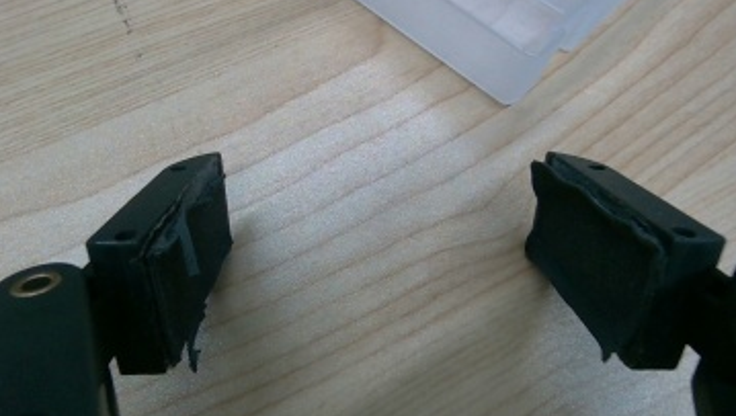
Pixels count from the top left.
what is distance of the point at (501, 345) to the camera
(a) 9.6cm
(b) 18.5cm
(a) 9.6cm
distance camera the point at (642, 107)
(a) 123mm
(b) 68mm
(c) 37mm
(a) 123mm
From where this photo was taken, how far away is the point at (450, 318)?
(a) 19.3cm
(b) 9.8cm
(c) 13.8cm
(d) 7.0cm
(b) 9.8cm
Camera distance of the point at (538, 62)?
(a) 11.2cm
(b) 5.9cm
(a) 11.2cm
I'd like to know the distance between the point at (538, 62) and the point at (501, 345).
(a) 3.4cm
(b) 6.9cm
(b) 6.9cm
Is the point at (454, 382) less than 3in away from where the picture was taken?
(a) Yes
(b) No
(b) No
